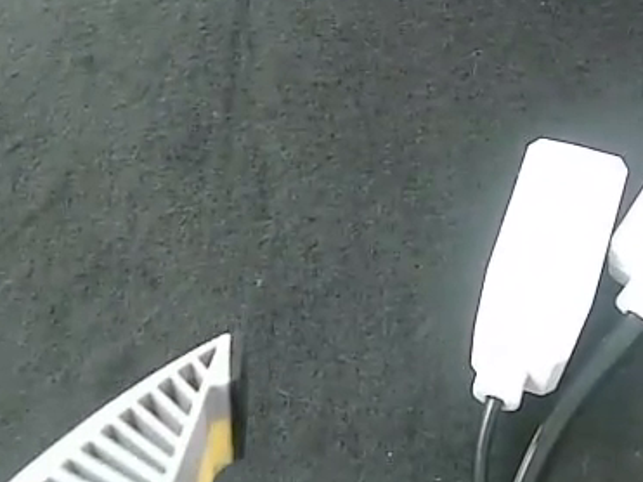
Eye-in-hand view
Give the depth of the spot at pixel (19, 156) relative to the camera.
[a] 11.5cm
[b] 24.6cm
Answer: b
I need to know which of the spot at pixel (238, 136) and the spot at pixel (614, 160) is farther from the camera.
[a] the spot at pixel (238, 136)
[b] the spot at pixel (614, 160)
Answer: a
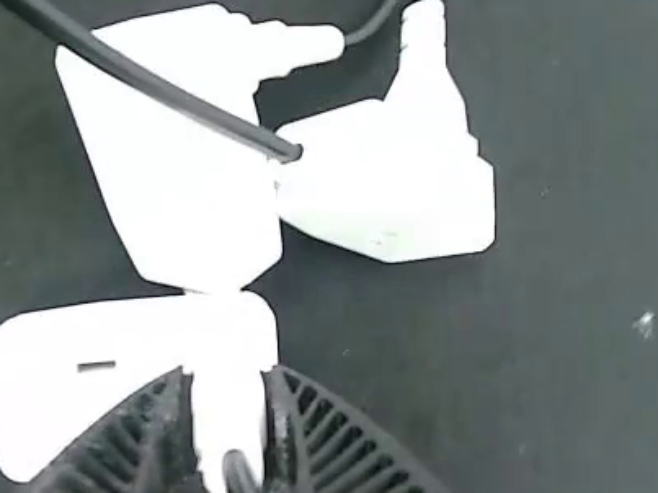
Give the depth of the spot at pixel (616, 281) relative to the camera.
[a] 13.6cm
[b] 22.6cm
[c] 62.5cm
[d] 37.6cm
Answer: b
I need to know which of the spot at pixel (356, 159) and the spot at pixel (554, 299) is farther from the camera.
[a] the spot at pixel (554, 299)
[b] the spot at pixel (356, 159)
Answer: a
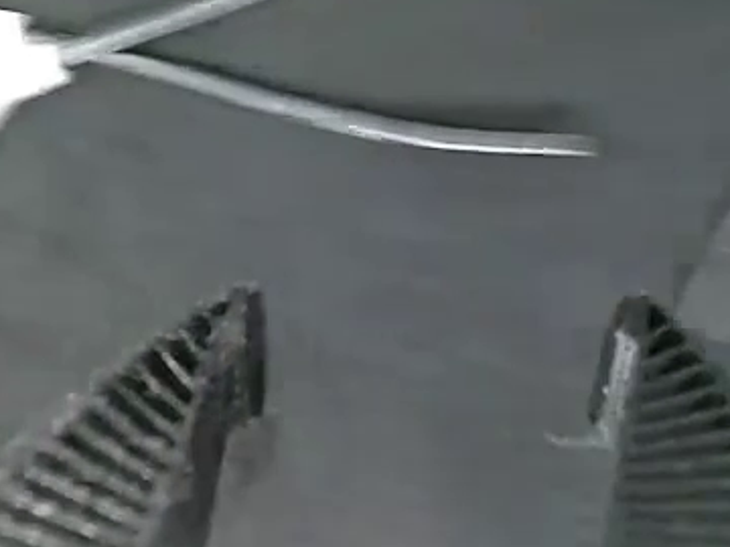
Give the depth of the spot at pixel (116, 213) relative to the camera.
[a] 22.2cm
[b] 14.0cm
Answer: a
